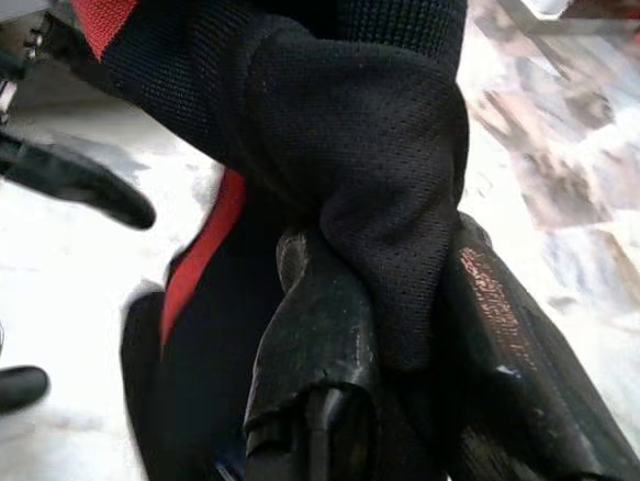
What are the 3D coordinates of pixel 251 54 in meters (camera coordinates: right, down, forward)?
(-0.011, -0.029, 0.069)

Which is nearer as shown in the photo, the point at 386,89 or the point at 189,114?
the point at 386,89

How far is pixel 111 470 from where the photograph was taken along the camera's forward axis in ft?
2.386

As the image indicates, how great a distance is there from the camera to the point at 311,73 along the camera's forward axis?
62 mm

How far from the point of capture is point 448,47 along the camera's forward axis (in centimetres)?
6.9

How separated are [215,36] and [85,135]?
3.498ft

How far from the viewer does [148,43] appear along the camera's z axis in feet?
0.276

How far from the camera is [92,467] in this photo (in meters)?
0.721

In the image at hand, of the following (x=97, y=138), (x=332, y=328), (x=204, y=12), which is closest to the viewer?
(x=332, y=328)

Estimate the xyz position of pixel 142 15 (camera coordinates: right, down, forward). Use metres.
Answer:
(-0.034, -0.043, 0.084)

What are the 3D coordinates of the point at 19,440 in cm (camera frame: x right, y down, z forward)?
(-47.5, 31.6, 70.6)

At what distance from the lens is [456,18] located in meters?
0.070

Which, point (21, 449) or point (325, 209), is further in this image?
point (21, 449)

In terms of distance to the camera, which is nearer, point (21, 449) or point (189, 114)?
point (189, 114)

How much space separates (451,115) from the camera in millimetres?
63

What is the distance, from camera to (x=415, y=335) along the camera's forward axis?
6.2 centimetres

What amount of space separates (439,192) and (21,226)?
3.245ft

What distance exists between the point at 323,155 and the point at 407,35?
2.3 cm

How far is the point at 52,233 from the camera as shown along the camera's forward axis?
0.870 meters

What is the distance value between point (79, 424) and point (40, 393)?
0.081 metres

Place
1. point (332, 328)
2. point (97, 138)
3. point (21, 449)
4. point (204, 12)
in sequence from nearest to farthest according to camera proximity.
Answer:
point (332, 328) < point (204, 12) < point (21, 449) < point (97, 138)

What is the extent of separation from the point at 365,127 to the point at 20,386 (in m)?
0.829
